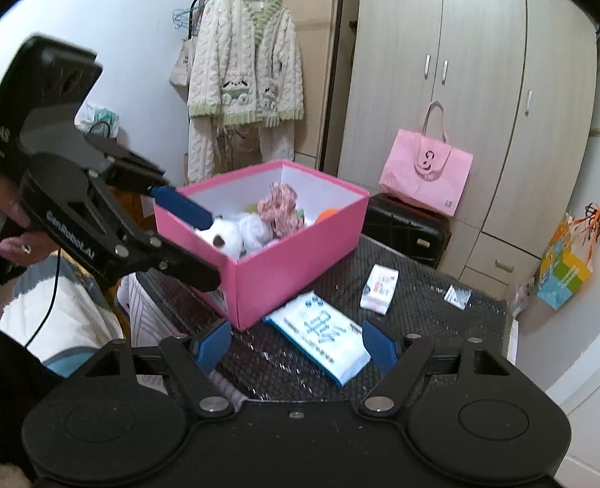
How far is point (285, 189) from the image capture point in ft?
1.332

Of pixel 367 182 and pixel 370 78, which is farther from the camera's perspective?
pixel 367 182

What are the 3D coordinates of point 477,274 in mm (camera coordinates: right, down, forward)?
(837, 52, 1094)

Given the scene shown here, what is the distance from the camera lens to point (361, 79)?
96.8cm

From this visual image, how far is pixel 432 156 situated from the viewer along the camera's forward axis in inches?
35.52

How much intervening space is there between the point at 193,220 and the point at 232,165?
1.576 metres

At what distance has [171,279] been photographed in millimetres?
392

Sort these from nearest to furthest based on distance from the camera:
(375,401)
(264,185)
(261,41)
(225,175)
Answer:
(375,401) < (225,175) < (264,185) < (261,41)

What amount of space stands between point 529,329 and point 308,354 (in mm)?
1064

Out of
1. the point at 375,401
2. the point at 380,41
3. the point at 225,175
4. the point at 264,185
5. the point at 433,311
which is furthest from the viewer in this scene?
the point at 380,41

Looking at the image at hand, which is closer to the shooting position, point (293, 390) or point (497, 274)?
point (293, 390)

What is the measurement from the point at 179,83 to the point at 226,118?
1.950 feet

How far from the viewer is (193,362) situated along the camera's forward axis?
76 millimetres

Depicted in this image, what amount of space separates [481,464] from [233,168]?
179.5 centimetres

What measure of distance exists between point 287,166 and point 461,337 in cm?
44.2

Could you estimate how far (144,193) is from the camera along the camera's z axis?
0.639ft

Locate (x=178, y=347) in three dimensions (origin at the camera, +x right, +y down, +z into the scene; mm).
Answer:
(-39, 28, 85)

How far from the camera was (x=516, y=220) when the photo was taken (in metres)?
0.883

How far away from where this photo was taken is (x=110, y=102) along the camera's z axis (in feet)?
3.492

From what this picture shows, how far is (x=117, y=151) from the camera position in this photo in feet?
0.589

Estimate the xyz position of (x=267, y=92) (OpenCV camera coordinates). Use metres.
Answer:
(-0.125, -0.763, 1.085)

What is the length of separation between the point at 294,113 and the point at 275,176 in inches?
32.20

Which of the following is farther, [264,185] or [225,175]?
[264,185]
